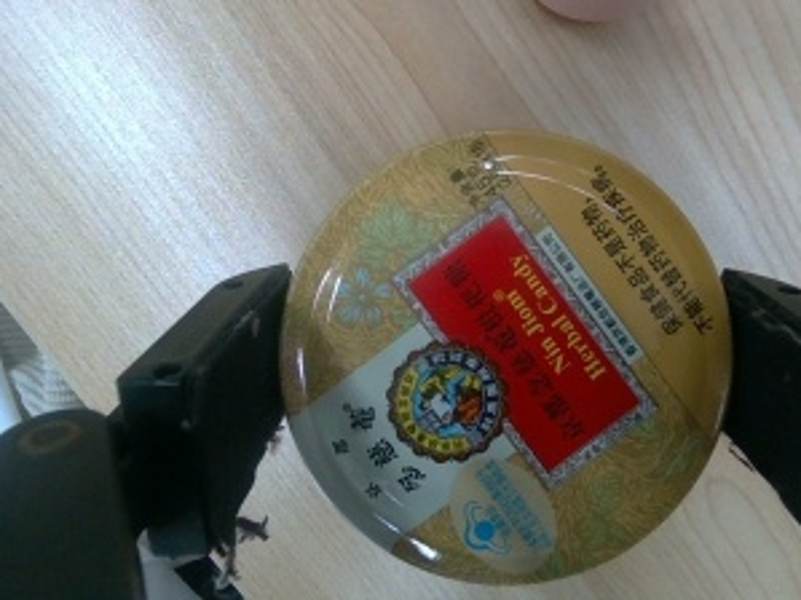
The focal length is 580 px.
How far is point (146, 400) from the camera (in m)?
0.065
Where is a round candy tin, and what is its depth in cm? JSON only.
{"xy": [507, 360], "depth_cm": 8.2}
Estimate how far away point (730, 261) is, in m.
0.160
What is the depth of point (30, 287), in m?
0.146
